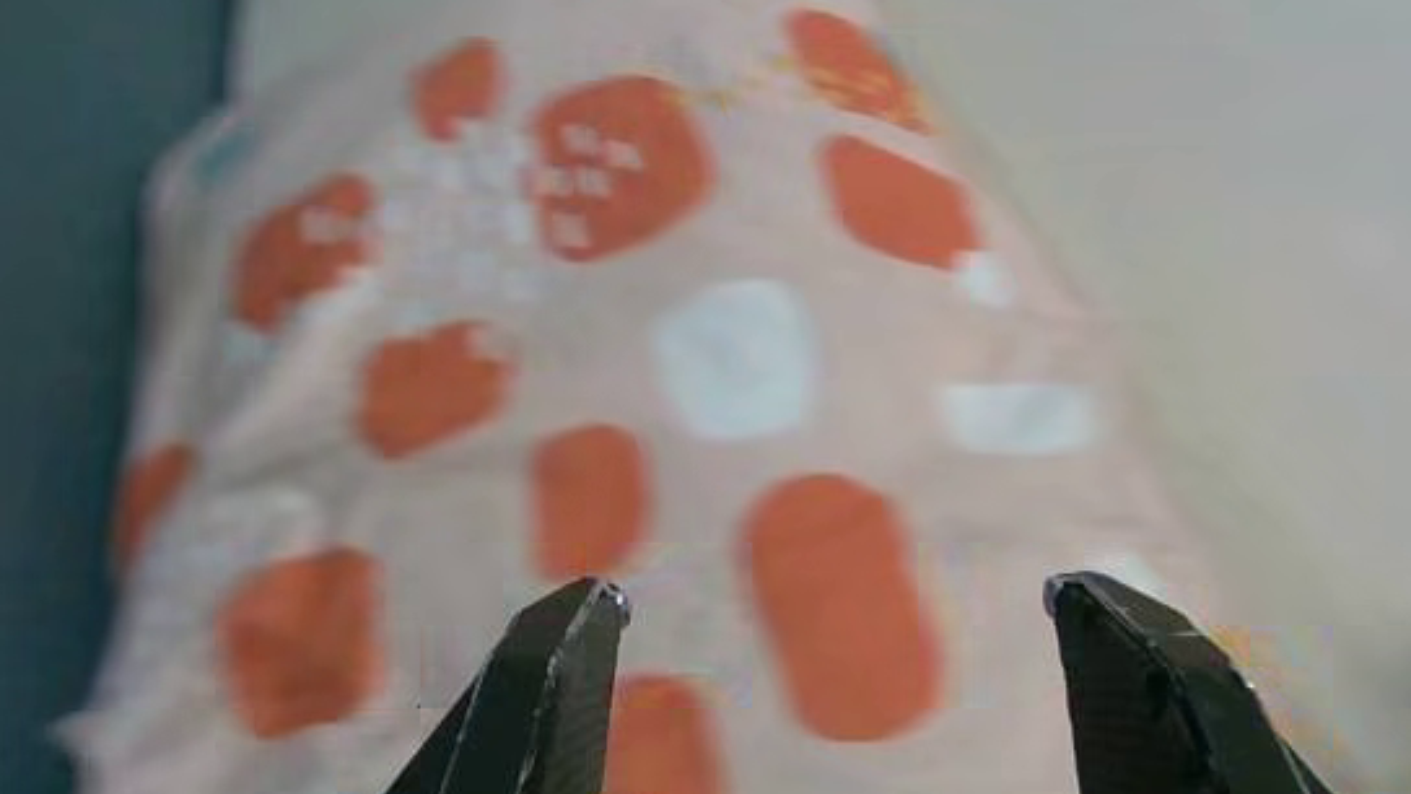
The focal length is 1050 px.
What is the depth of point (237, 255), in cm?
38.8
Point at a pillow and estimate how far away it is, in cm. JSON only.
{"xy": [673, 450], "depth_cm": 29.2}
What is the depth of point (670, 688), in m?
0.26
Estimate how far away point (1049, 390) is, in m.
0.31
